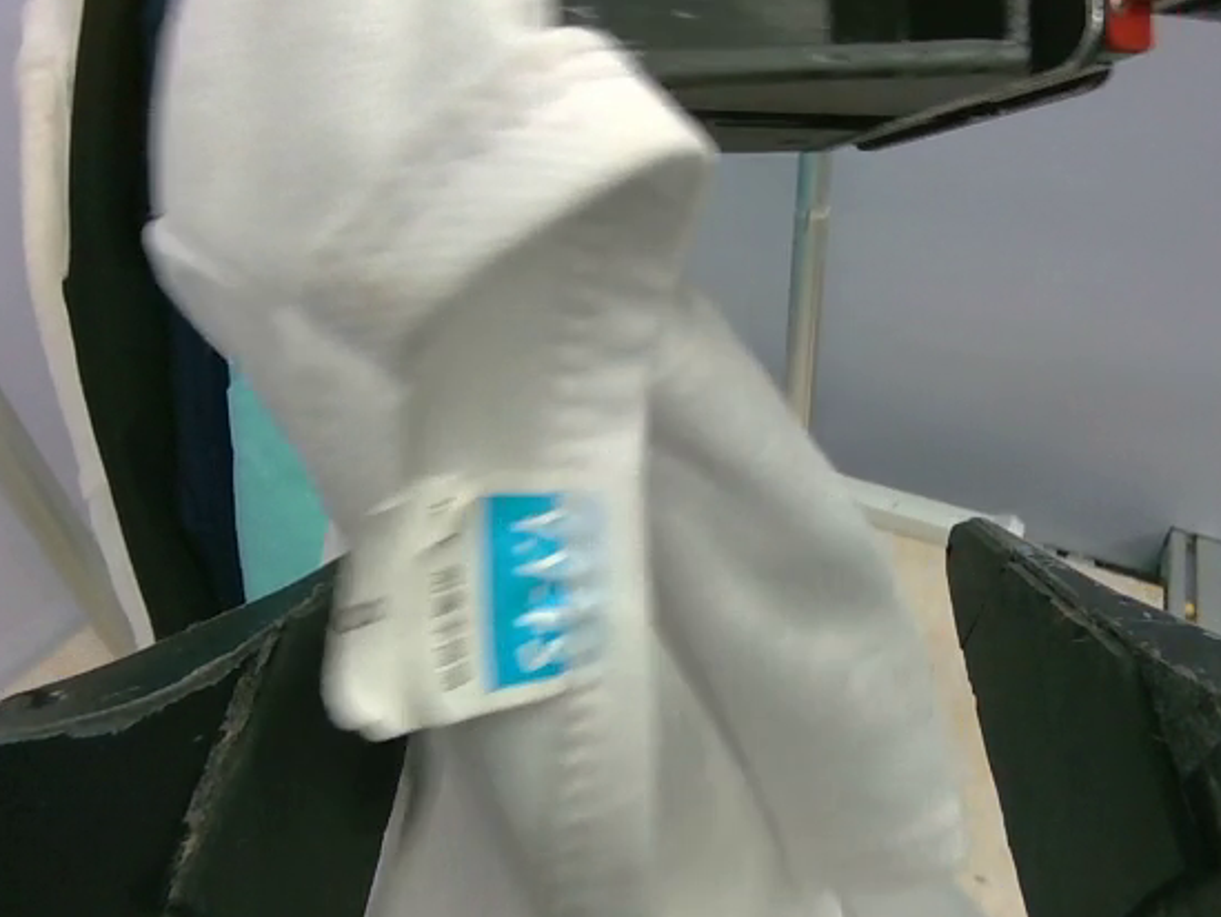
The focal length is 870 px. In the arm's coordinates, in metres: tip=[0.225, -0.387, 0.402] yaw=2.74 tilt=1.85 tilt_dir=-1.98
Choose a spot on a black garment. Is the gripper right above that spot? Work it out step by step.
Black garment: at (114, 298)
Where the gripper would land: (696, 539)
Gap right in the image ~ -0.162 m
Gap up in the image ~ 0.103 m
Image right, in the arm's axes = (cos(yaw), sin(yaw)) = (cos(2.74), sin(2.74)) = (-0.920, 0.391)
Image up, in the arm's axes = (-sin(yaw), cos(yaw)) = (-0.391, -0.920)
Move = gap right * image right + gap up * image up = -0.162 * (-0.920, 0.391) + 0.103 * (-0.391, -0.920) = (0.109, -0.158) m
Target = tip + move = (0.225, -0.387) + (0.109, -0.158) = (0.334, -0.545) m
Length of the move = sqrt(0.109**2 + (-0.158)**2) = 0.192 m
Lined up (within 0.02 m)? 0.192 >= 0.02, so no
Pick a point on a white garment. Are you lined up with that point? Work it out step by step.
White garment: at (49, 14)
Where the gripper would land: (696, 539)
Gap right in the image ~ -0.202 m
Gap up in the image ~ 0.179 m
Image right, in the arm's axes = (cos(yaw), sin(yaw)) = (cos(2.74), sin(2.74)) = (-0.920, 0.391)
Image up, in the arm's axes = (-sin(yaw), cos(yaw)) = (-0.391, -0.920)
Move = gap right * image right + gap up * image up = -0.202 * (-0.920, 0.391) + 0.179 * (-0.391, -0.920) = (0.116, -0.244) m
Target = tip + move = (0.225, -0.387) + (0.116, -0.244) = (0.341, -0.631) m
Length of the move = sqrt(0.116**2 + (-0.244)**2) = 0.270 m
Lined up (within 0.02 m)? 0.270 >= 0.02, so no
